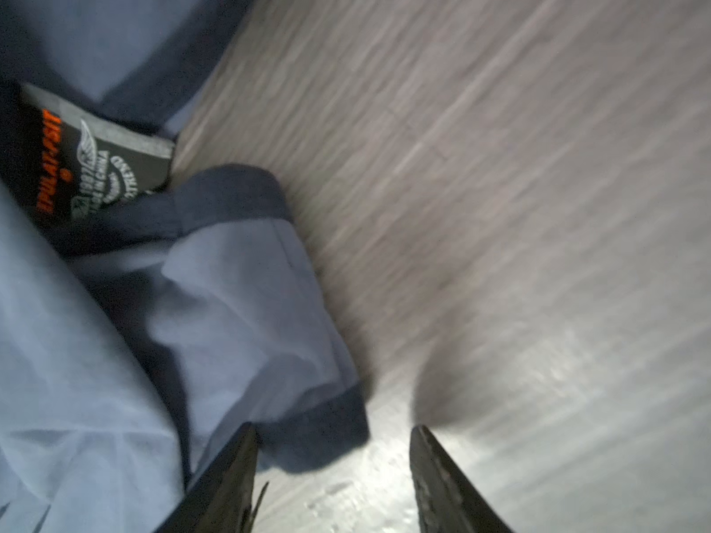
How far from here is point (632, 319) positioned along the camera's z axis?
0.268 feet

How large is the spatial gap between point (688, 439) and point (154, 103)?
7.05 inches

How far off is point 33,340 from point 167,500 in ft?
0.221

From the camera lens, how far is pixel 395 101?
0.084 m

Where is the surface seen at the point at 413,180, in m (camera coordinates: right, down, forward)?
(0.016, -0.023, 0.087)

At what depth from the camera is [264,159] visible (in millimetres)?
96

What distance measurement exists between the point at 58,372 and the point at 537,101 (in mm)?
150

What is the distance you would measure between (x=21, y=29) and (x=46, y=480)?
0.155 m

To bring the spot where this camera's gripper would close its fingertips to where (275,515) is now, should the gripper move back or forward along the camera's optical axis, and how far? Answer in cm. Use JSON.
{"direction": "forward", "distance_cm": 3.5}

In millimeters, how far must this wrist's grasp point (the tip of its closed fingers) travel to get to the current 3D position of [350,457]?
26

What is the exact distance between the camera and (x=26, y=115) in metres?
0.085

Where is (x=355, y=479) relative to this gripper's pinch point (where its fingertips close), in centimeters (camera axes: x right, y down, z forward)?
(0.7, 2.5, 2.0)

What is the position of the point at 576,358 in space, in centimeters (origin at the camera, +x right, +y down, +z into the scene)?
(6.1, 2.4, 8.7)

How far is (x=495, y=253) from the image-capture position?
8.6 centimetres

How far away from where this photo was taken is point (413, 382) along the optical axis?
0.100m

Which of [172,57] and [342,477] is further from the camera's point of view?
[342,477]

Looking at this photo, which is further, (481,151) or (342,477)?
(342,477)

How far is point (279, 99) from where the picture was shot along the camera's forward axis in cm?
9.1

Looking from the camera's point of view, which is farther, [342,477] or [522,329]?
[342,477]

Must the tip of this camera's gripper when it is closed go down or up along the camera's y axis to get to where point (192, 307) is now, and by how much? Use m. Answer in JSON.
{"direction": "up", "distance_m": 0.039}

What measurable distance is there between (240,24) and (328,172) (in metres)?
0.049

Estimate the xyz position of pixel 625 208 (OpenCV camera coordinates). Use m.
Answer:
(0.065, -0.013, 0.077)

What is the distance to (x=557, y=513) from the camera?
0.098m

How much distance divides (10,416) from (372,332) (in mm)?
126

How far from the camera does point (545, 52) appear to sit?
0.244 feet
